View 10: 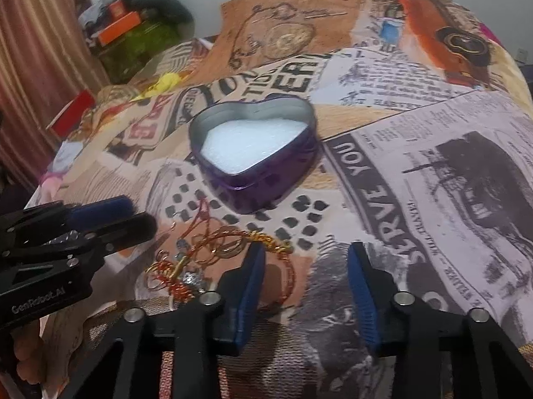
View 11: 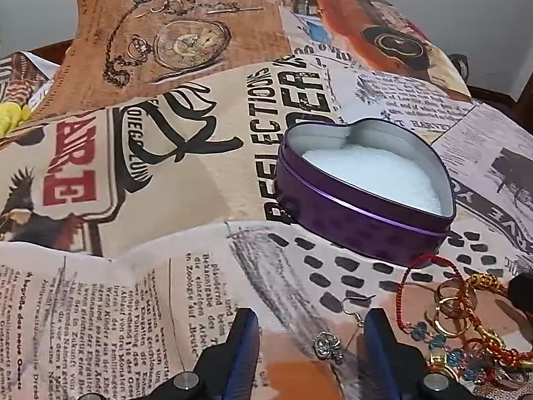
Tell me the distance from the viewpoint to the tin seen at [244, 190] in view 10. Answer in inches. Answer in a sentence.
Its depth is about 6.1 in.
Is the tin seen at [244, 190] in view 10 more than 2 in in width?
Yes.
